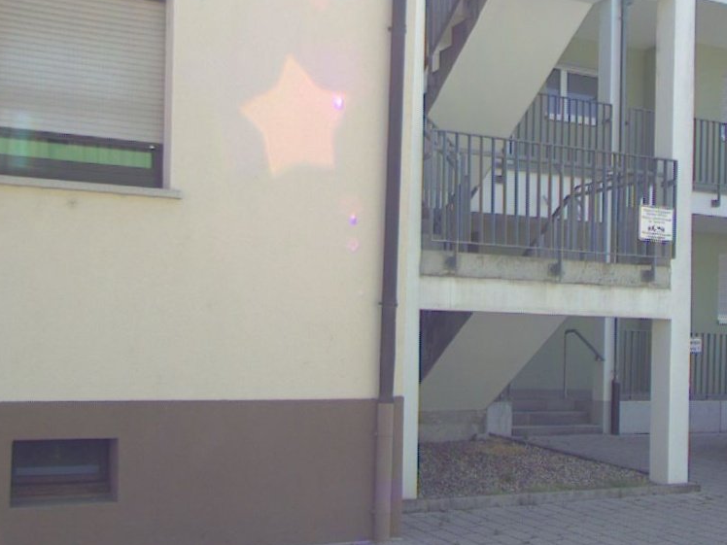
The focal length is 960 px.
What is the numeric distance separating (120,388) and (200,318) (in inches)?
26.5

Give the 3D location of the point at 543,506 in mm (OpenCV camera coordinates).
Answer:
(1440, 1801, 7534)

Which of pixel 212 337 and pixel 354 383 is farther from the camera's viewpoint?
pixel 354 383

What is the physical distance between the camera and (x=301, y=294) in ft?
21.5

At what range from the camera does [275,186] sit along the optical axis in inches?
255

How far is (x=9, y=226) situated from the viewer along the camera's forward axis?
5744 millimetres

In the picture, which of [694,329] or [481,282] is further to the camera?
[694,329]

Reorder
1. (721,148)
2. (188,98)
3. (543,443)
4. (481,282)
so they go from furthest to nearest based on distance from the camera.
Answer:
1. (721,148)
2. (543,443)
3. (481,282)
4. (188,98)

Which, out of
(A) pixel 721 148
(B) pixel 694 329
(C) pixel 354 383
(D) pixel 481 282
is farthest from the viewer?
(A) pixel 721 148

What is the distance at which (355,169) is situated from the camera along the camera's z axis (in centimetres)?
677

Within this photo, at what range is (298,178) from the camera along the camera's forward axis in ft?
21.5

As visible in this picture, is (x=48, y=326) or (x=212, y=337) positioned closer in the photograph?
(x=48, y=326)

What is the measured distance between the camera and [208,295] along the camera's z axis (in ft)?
20.6

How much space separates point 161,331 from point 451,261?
285cm

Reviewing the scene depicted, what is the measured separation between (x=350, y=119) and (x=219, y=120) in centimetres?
95

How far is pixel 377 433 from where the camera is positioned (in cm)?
667

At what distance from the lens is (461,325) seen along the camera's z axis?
406 inches

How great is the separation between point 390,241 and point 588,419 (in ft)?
23.5

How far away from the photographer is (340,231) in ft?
21.8

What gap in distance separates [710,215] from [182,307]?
11489 millimetres

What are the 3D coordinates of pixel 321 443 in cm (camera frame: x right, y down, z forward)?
(-29, 113, 652)

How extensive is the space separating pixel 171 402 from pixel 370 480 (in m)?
1.51

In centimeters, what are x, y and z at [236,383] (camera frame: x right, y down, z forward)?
(-84, 71, 632)
